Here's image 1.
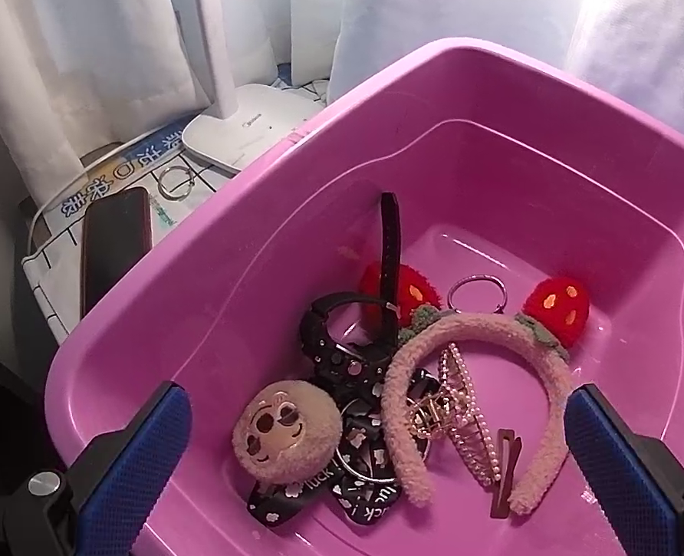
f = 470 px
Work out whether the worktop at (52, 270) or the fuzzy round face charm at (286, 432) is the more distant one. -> worktop
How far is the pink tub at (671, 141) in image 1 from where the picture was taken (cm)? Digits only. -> 24.4
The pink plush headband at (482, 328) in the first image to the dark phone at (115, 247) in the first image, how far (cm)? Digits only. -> 35.4
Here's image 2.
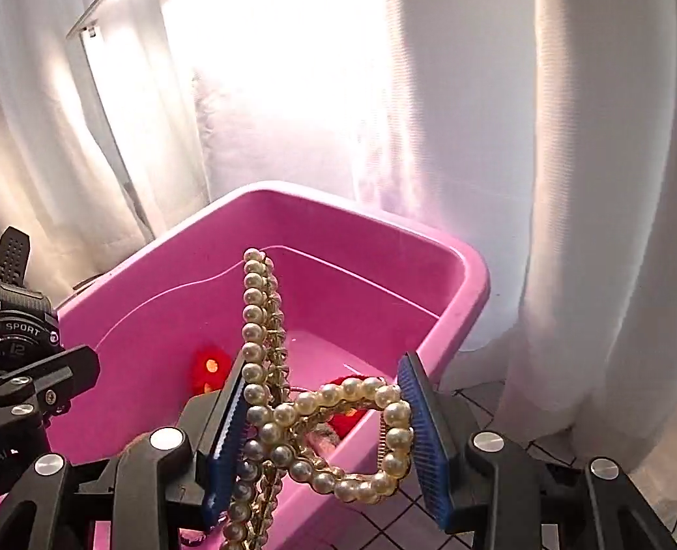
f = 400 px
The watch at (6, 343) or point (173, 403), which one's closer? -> watch at (6, 343)
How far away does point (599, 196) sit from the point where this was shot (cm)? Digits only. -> 17.0
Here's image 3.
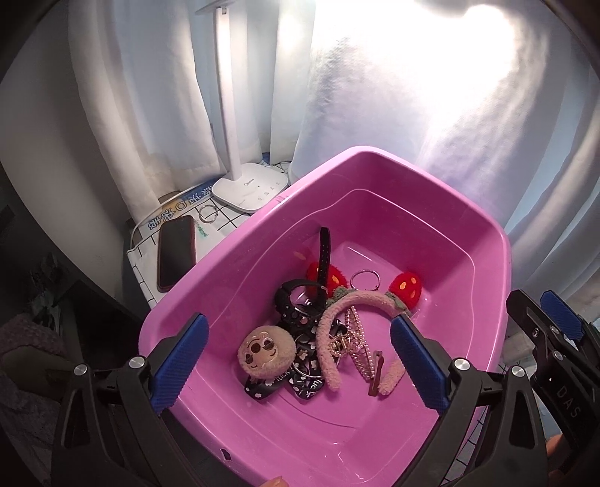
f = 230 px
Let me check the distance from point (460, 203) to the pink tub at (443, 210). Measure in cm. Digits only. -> 2.8
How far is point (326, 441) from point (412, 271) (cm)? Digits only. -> 30.3
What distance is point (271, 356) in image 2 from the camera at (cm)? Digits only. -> 11.7
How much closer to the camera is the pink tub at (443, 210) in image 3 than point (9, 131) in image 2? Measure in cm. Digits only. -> 16.1
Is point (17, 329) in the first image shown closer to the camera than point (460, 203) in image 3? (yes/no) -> no
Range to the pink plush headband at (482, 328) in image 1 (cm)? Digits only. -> 35.2
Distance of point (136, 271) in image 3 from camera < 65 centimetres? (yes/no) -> yes
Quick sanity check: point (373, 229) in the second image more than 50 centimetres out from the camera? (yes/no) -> no
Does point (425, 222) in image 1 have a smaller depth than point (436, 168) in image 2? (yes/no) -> no
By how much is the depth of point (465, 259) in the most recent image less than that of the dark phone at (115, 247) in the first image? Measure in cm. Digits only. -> 16.6
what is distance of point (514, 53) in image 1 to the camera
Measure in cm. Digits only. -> 29.2
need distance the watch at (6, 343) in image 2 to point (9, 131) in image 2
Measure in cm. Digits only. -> 54.3
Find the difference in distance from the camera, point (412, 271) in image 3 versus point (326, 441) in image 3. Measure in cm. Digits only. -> 13.4
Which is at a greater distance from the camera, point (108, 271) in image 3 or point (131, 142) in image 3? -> point (108, 271) in image 3
